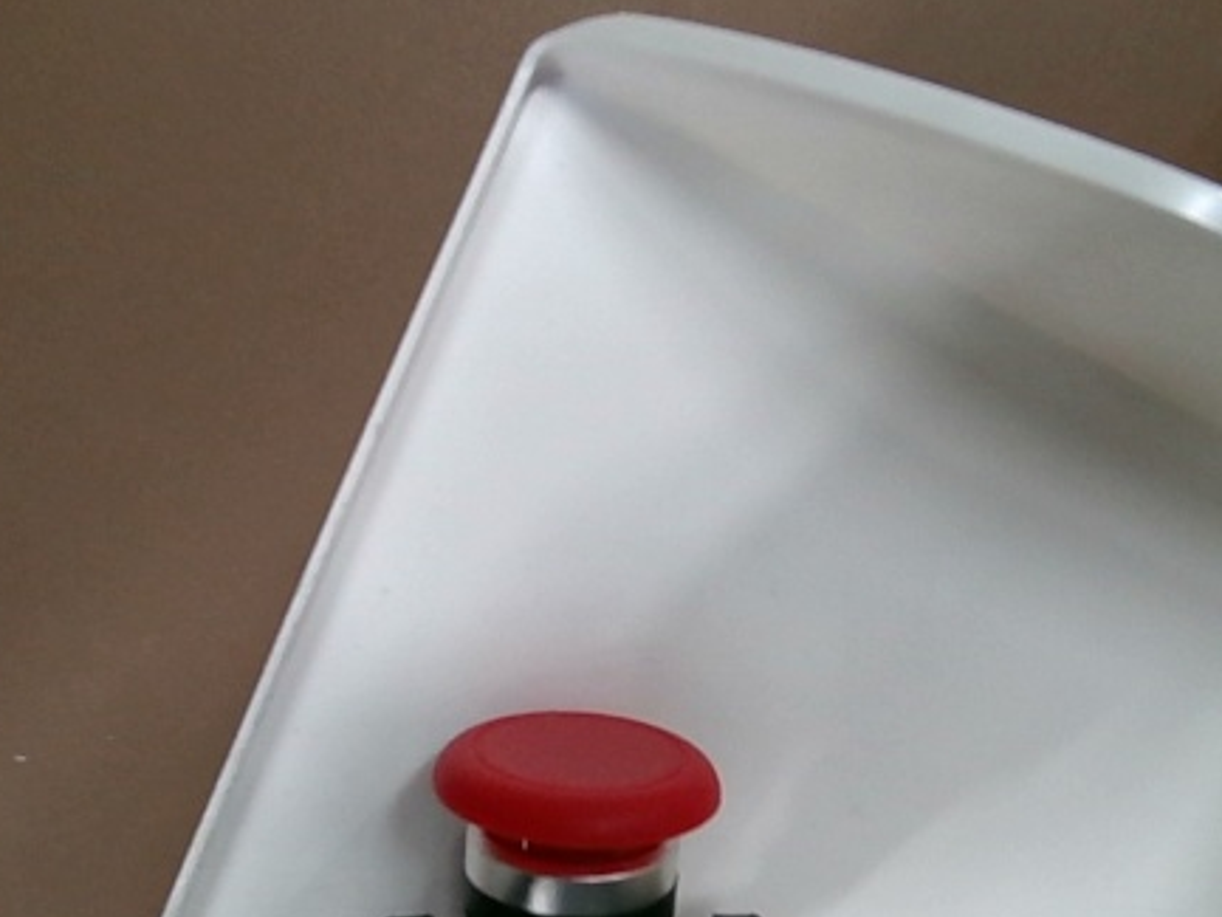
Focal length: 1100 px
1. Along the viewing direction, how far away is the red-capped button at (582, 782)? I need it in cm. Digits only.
13.6
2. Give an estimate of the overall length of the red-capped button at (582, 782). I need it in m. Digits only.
0.036
